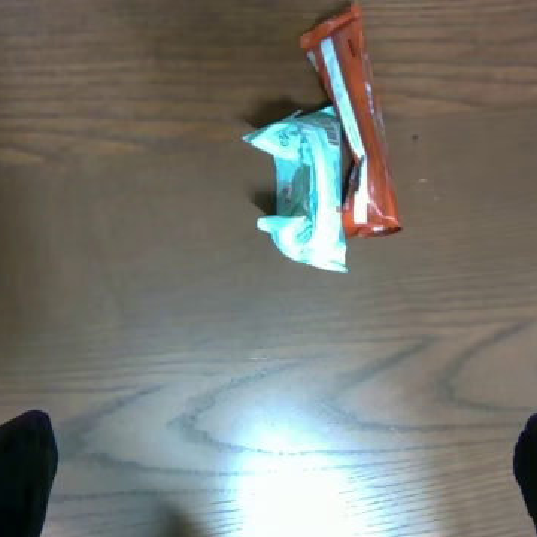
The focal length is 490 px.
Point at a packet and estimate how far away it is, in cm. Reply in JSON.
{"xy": [300, 139], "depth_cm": 33.6}
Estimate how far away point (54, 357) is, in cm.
36.5
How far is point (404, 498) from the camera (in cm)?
39.1
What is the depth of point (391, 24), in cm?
38.9
